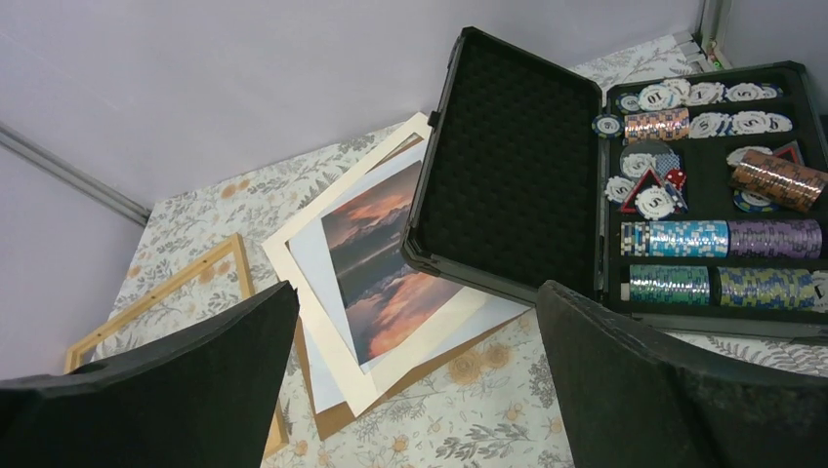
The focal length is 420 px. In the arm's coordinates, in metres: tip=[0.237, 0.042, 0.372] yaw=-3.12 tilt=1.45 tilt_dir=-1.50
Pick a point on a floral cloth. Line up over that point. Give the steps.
Floral cloth: at (476, 418)
Spot straight below the gripper: (556, 432)
Offset right in the image ≈ -0.085 m
Offset up in the image ≈ 0.020 m
Image right, in the arm's axes = (cos(yaw), sin(yaw)) = (cos(-3.12), sin(-3.12)) = (-1.000, -0.022)
Image up, in the arm's axes = (-sin(yaw), cos(yaw)) = (0.022, -1.000)
Move = offset right × image right + offset up × image up = -0.085 × (-1.000, -0.022) + 0.020 × (0.022, -1.000) = (0.085, -0.018) m
New position = tip + move = (0.237, 0.042) + (0.085, -0.018) = (0.322, 0.024) m
Distance to move = √(0.085² + (-0.018)²) = 0.087 m
Lined up to begin with (within 0.02 m)? 0.087 ≥ 0.02, so no
